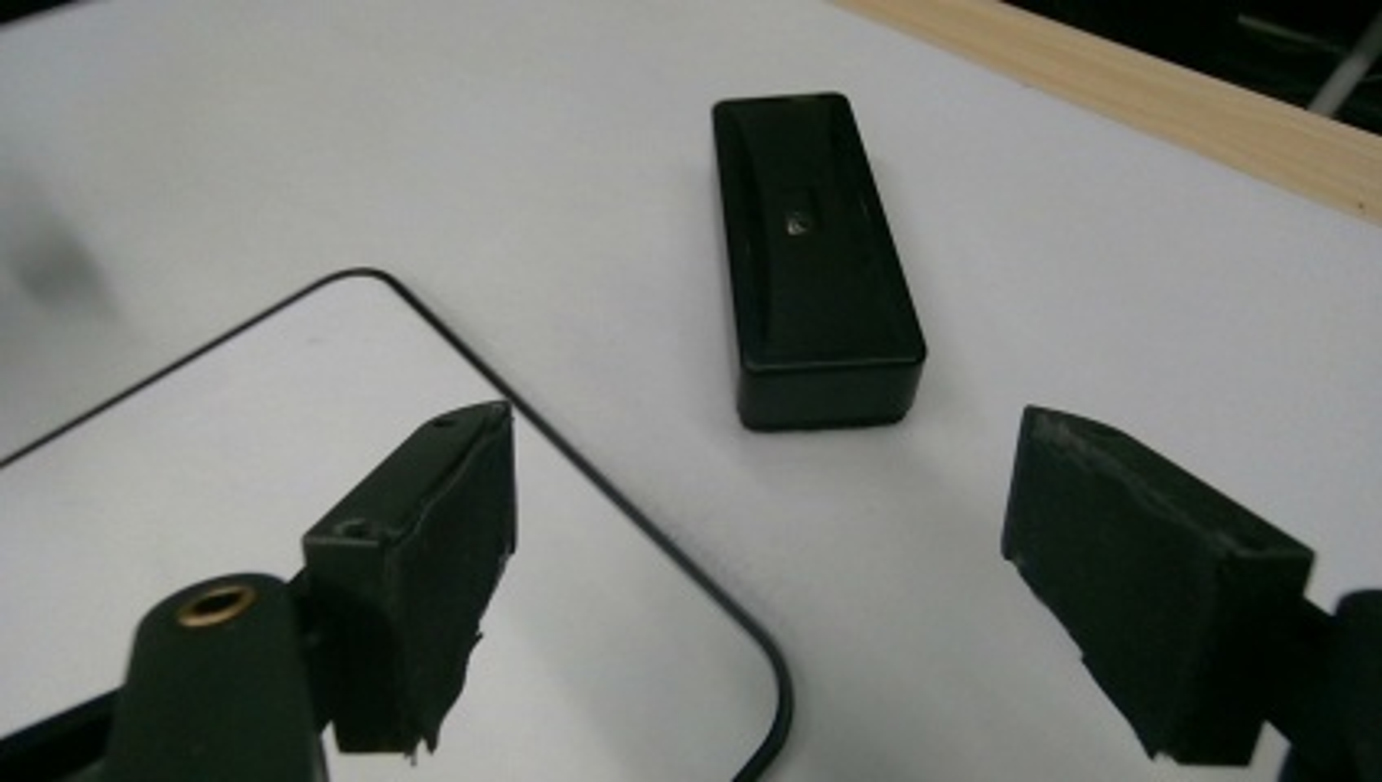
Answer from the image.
How wide do my fingers need to spread to hold the block? A rough figure will do.
Answer: 5 cm
